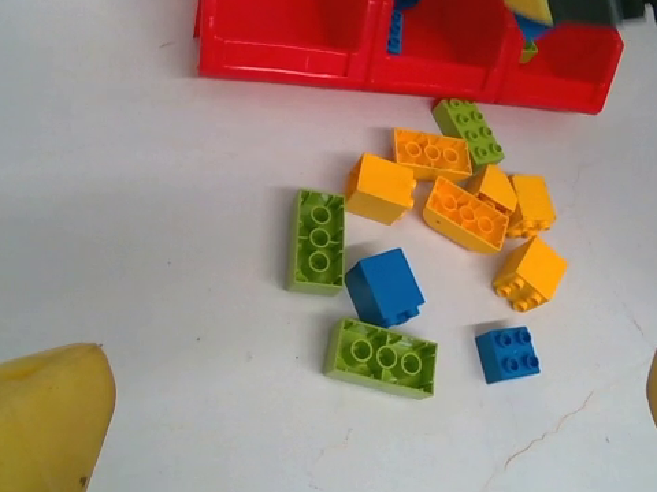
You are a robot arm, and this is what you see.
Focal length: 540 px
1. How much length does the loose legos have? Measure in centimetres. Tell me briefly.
Roughly 6.4 centimeters at its longest.
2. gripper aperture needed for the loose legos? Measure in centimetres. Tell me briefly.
Looks like 3.6 centimeters.
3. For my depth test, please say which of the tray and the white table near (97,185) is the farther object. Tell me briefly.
Farther: the tray
